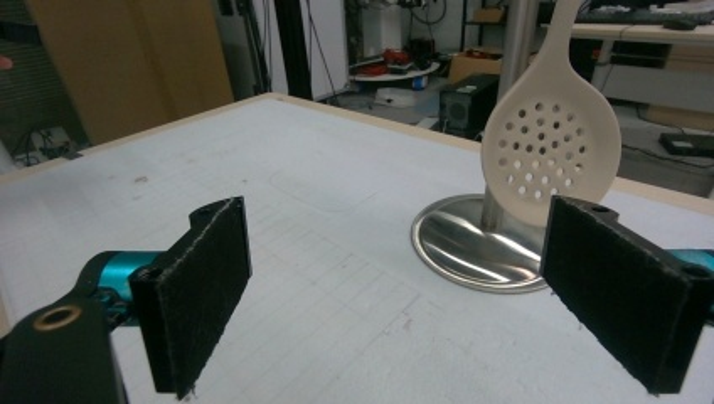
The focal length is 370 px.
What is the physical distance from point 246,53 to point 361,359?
2228 millimetres

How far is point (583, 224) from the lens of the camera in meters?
0.08

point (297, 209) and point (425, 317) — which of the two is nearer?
point (425, 317)

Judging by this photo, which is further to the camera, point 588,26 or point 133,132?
point 133,132

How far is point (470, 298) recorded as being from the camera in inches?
11.31

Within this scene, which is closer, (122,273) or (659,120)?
(122,273)

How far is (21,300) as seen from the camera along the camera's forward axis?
32.6cm

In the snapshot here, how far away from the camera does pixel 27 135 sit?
2.01m

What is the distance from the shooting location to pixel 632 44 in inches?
64.58

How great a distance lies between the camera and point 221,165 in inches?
20.78

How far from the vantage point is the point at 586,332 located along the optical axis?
25.4 cm

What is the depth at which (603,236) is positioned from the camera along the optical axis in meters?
0.07

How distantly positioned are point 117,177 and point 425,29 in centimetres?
340.8

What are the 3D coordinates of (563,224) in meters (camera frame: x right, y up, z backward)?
(0.050, -0.006, -0.089)

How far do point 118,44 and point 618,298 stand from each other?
2.09 metres

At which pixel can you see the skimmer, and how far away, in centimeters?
[553, 155], 24.1 centimeters

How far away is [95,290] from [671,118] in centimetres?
263.7

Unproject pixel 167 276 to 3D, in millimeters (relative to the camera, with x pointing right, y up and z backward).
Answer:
(-32, -13, -62)
